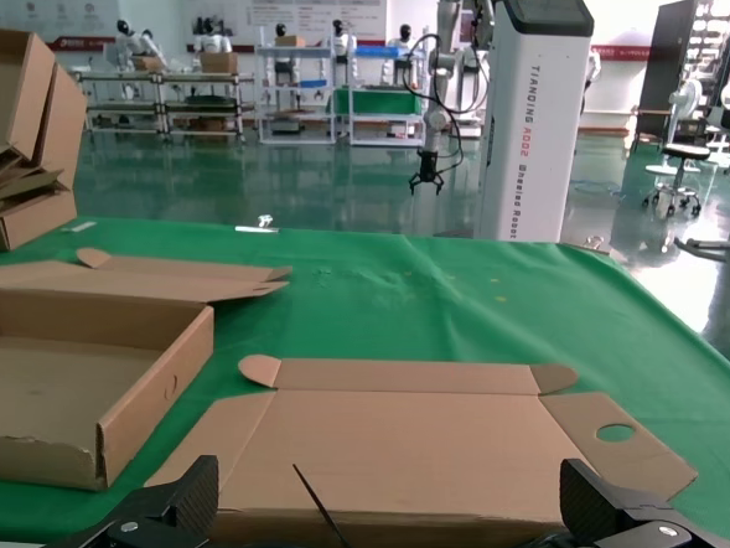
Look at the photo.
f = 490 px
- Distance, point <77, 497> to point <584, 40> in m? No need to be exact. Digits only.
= 1.74
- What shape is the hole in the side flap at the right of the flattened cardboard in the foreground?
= Oval
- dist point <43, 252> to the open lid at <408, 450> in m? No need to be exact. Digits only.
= 0.67
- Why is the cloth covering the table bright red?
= The cloth covering the table is green, not red.
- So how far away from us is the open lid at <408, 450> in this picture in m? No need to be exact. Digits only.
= 0.34
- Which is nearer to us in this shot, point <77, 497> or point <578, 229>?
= point <77, 497>
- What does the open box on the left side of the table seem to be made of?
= Cardboard
